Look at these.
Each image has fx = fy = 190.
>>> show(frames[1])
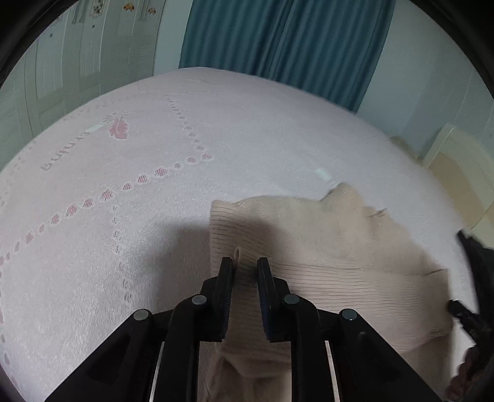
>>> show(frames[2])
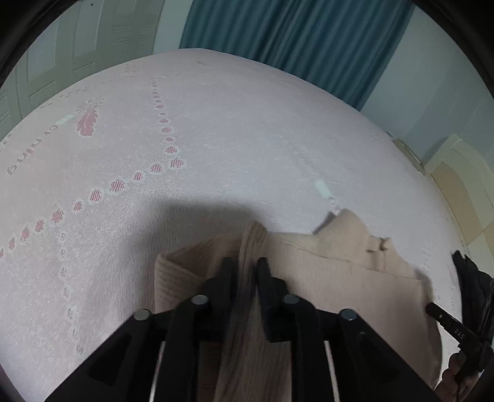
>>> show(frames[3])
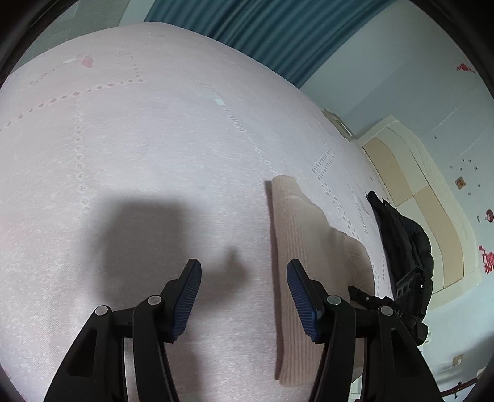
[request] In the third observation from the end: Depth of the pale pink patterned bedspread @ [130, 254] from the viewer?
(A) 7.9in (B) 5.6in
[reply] B
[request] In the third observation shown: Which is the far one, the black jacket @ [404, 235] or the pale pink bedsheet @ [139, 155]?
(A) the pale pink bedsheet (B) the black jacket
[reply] B
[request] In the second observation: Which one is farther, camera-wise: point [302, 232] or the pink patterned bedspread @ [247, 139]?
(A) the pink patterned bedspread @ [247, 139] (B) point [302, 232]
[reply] A
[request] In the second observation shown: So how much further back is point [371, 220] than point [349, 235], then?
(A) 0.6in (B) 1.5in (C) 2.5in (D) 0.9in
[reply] C
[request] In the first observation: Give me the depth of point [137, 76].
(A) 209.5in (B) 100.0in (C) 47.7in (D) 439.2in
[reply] C
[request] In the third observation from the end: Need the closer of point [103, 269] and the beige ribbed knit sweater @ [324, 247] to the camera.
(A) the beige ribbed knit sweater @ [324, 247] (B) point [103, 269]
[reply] B
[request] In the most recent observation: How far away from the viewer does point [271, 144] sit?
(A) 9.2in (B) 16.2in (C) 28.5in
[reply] B
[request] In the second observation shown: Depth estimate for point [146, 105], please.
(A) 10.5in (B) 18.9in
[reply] A
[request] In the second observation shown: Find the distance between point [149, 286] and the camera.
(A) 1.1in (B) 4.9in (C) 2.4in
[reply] B
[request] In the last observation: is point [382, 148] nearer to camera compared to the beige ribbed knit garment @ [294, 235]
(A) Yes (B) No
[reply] B
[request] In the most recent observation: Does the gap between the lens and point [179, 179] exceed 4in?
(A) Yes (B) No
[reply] A
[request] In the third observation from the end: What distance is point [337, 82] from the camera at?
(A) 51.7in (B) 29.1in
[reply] A
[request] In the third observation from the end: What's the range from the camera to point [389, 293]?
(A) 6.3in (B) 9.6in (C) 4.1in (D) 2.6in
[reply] A
